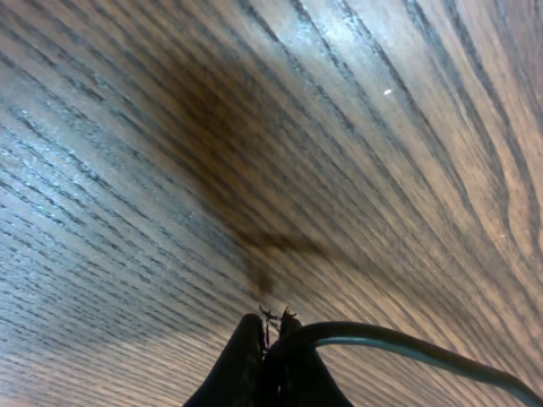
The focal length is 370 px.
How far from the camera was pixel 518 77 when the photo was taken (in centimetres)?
7.7

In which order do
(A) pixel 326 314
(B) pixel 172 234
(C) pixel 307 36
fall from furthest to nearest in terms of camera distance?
(A) pixel 326 314 > (B) pixel 172 234 > (C) pixel 307 36

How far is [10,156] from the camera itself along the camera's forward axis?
7.1cm

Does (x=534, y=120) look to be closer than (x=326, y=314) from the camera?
Yes

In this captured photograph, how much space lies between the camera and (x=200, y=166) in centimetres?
7.8

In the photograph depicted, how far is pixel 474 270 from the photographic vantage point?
0.110 metres

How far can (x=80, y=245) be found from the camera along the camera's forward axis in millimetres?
86

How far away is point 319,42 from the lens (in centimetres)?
6.7

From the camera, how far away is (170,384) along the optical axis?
0.121m

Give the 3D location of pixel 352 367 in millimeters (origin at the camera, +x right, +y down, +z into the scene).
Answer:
(29, 59, 130)

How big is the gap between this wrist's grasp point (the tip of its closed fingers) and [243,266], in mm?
19

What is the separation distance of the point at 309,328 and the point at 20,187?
0.260 ft

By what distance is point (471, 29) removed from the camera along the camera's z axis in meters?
0.070

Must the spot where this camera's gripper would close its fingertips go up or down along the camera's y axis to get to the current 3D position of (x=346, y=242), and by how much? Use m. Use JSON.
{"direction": "up", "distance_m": 0.024}

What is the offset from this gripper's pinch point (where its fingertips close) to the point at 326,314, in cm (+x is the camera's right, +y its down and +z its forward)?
(1.7, 0.0, 1.7)

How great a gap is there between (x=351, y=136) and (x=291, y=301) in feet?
0.170

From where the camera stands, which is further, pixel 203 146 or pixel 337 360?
pixel 337 360

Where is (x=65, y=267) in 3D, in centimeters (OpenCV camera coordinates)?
(-5.0, 1.5, 8.8)

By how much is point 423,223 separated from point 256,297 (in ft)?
0.163

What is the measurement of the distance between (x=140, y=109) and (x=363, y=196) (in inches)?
2.09

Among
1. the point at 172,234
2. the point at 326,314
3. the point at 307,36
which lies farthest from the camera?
the point at 326,314

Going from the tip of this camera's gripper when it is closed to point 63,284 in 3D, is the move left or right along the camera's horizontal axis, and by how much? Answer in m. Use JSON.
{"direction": "left", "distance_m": 0.051}

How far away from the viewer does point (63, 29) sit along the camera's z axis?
0.061 m

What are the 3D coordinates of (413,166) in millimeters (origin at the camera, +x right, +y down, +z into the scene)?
(33, -9, 86)

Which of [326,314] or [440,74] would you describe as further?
[326,314]

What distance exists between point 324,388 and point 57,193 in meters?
0.065
